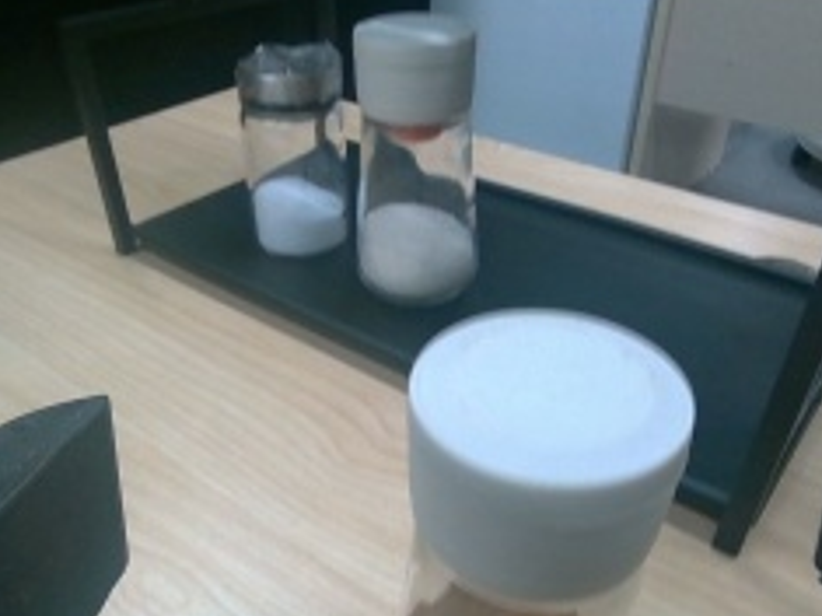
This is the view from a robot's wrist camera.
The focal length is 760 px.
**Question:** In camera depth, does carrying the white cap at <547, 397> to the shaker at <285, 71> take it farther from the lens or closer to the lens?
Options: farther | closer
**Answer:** farther

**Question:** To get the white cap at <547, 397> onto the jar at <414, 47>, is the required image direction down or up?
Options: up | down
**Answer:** up

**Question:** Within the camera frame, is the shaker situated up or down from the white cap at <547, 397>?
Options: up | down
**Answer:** up

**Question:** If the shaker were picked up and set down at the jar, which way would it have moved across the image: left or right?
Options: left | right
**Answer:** right

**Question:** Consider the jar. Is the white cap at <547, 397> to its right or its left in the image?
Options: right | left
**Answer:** right

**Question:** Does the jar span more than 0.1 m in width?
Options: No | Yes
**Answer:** No

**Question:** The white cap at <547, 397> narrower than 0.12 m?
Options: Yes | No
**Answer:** Yes

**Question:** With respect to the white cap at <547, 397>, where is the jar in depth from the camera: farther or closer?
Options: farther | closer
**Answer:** farther

